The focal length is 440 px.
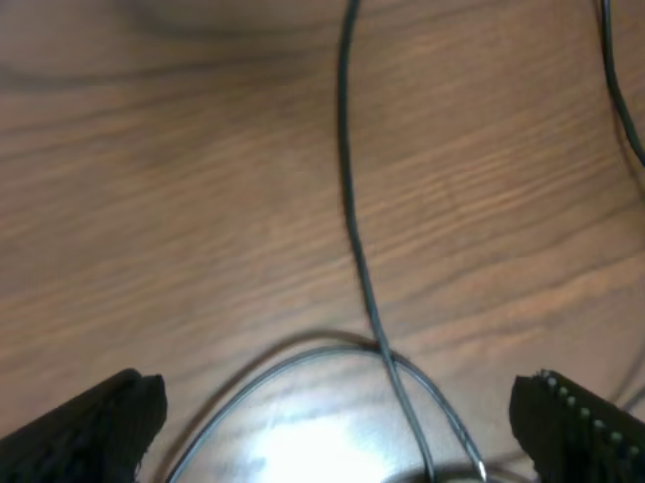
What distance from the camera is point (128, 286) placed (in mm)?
224

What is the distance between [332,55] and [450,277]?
0.142m

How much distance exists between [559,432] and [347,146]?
186mm

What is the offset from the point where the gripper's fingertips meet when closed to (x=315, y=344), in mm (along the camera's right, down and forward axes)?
(-7, 23, 145)

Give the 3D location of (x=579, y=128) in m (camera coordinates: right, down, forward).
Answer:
(0.161, -0.071, 0.265)

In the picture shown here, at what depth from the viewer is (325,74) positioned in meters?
0.239

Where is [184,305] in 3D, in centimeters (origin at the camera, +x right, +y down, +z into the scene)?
(-7.1, 3.3, 22.9)

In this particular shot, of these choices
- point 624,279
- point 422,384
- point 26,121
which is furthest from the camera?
point 624,279

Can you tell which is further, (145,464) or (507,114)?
(507,114)

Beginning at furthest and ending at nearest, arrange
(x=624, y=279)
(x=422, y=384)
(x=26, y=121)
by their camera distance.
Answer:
1. (x=624, y=279)
2. (x=422, y=384)
3. (x=26, y=121)

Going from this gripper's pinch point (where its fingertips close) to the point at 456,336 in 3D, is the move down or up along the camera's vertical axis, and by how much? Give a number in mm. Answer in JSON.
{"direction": "down", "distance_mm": 22}

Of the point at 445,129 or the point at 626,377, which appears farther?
the point at 626,377

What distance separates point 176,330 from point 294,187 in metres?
0.097

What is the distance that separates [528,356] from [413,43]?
0.199 meters

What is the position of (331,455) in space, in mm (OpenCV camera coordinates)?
(5, 119, 242)

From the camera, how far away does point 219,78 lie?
23.0cm

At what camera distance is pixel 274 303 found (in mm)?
236

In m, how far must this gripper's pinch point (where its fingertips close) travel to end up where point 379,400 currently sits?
0.164

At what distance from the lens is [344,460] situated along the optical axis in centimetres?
24.4

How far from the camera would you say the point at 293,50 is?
0.773ft

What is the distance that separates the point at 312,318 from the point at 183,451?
0.096 metres

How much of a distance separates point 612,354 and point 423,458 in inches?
5.52

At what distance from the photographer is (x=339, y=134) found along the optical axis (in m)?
0.240

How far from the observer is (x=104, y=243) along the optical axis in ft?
0.727

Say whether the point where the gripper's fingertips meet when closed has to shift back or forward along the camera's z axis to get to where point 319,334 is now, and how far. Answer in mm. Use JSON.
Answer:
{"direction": "forward", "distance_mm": 145}

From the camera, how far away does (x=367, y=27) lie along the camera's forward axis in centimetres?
24.2
